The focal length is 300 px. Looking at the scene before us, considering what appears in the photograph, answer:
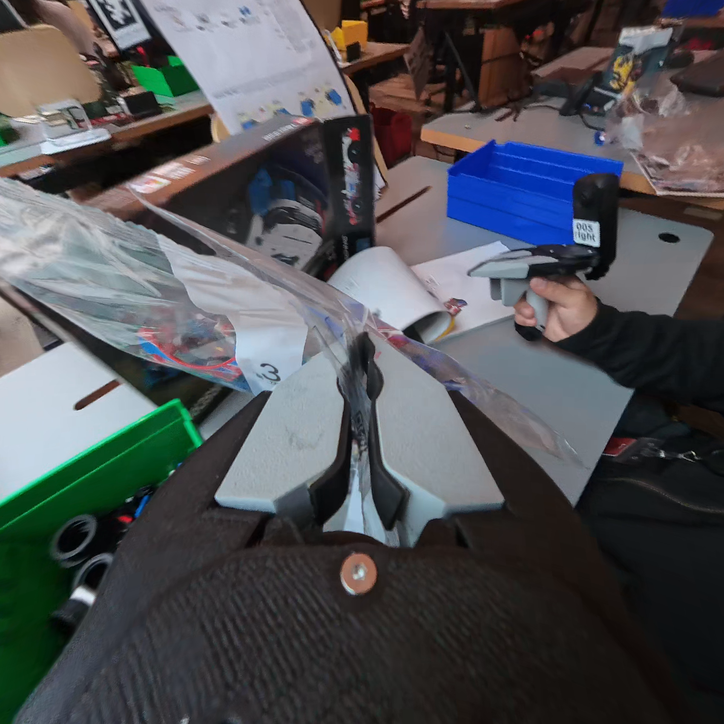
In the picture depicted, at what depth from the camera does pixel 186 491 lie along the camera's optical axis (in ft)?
0.218

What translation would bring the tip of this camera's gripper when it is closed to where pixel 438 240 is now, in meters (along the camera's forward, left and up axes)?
(0.519, -0.170, 0.254)

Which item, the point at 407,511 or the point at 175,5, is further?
the point at 175,5

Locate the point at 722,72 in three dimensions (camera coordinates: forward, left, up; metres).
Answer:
(0.917, -1.089, 0.874)

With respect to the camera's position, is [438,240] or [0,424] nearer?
[0,424]

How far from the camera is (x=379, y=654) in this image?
0.042 m

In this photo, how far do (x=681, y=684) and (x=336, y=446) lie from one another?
1.301 feet

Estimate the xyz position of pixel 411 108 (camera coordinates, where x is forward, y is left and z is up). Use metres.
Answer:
(3.398, -0.559, 2.841)

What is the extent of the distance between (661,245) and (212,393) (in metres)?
0.875

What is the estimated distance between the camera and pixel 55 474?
11.66 inches

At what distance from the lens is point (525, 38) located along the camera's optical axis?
3.191 meters

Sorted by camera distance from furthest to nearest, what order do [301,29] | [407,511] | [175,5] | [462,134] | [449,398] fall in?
[462,134] > [301,29] > [175,5] > [449,398] > [407,511]

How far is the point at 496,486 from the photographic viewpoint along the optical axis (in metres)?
0.068

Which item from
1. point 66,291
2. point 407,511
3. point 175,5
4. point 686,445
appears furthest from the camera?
point 175,5

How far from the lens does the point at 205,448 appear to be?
76 millimetres

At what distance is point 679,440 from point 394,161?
2.850 metres

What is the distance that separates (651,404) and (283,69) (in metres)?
0.842

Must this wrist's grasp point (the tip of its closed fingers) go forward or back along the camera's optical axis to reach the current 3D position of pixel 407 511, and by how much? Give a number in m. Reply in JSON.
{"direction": "back", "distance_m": 0.082}

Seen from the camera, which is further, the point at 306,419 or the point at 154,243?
the point at 154,243

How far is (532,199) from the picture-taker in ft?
1.881

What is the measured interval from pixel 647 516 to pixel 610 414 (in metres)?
0.134

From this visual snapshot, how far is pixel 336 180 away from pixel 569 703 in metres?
0.536

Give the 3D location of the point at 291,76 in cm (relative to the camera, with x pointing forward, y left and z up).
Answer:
(53.2, 12.3, 50.0)

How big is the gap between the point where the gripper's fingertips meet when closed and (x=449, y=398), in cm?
7.1

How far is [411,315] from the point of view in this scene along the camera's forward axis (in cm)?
42.7

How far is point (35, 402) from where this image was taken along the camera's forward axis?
1.552 ft

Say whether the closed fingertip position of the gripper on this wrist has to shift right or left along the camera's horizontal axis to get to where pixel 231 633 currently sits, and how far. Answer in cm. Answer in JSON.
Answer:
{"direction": "left", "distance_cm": 1.8}
